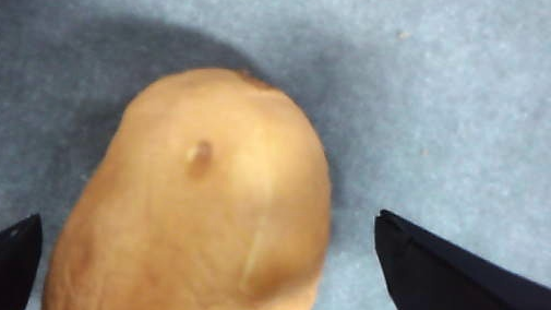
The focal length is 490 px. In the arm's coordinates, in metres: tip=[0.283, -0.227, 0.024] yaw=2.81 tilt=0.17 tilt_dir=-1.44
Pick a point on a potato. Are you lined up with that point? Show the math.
Potato: at (195, 228)
Where the gripper would land: (209, 229)
Offset right in the image: about 0.000 m
Offset up in the image: about 0.015 m
Image right, in the arm's axes = (cos(yaw), sin(yaw)) = (cos(2.81), sin(2.81)) = (-0.946, 0.326)
Image up, in the arm's axes = (-sin(yaw), cos(yaw)) = (-0.326, -0.946)
Move = offset right * image right + offset up * image up = 0.000 * (-0.946, 0.326) + 0.015 * (-0.326, -0.946) = (-0.005, -0.014) m
Goal = tip + move = (0.283, -0.227) + (-0.005, -0.014) = (0.278, -0.241) m
Length of the move = sqrt((-0.005)^2 + (-0.014)^2) = 0.015 m
Lined up (within 0.02 m)? 0.015 < 0.02, so yes
